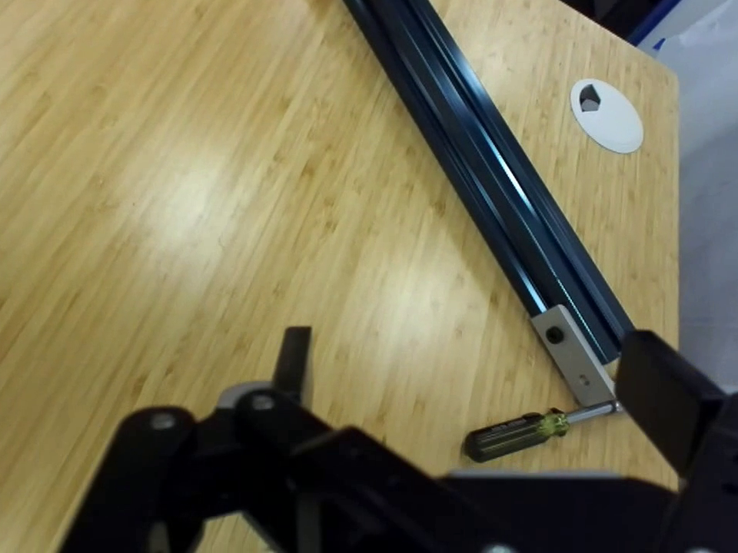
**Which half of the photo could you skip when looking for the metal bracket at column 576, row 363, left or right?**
left

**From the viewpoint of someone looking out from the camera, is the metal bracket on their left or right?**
right

